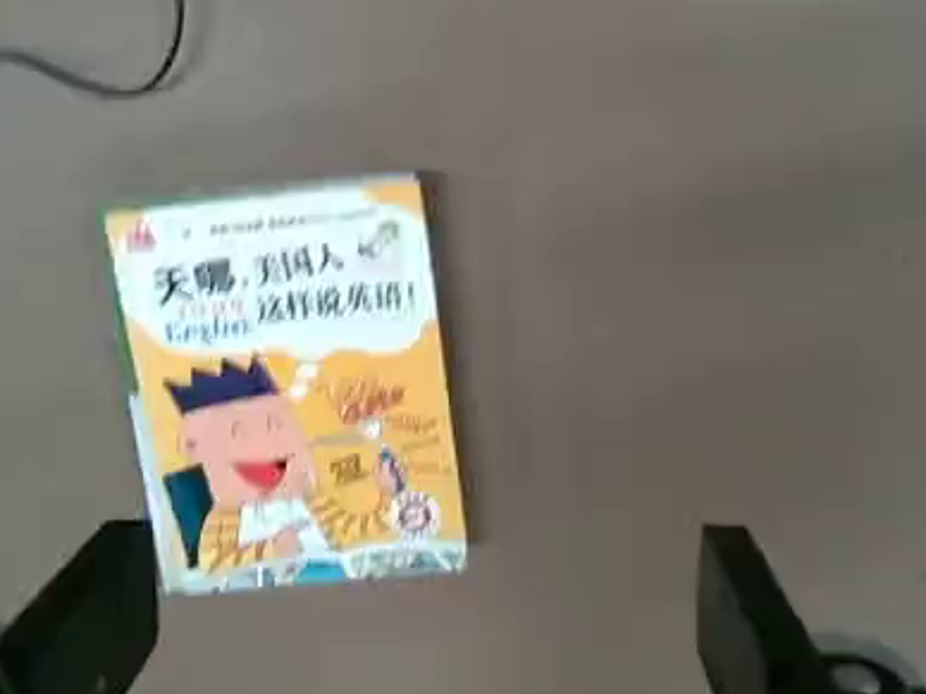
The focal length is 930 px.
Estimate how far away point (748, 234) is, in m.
0.55
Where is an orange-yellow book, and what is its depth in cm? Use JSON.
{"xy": [278, 318], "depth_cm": 52.3}
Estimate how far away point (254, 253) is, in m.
0.52
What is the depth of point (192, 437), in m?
0.54
